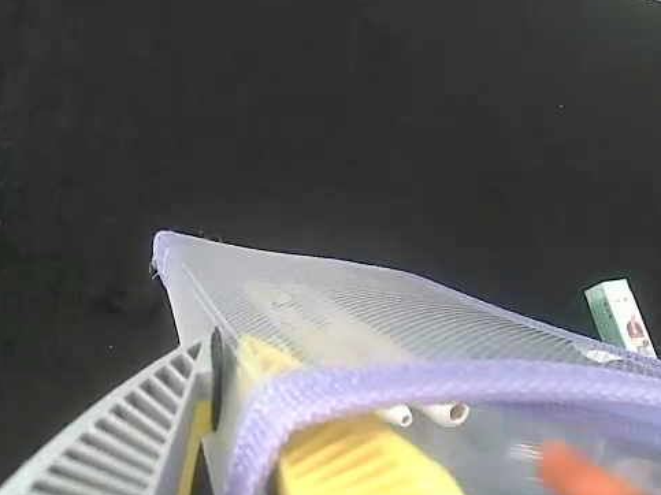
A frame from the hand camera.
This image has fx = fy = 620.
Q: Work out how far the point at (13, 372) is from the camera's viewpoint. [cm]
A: 25.7 cm.
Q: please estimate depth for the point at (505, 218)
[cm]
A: 34.5 cm.
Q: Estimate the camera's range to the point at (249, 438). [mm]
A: 99 mm.
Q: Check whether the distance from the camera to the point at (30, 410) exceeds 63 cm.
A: No.
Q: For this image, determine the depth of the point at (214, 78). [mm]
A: 326 mm.
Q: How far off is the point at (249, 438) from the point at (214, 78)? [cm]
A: 26.1 cm.
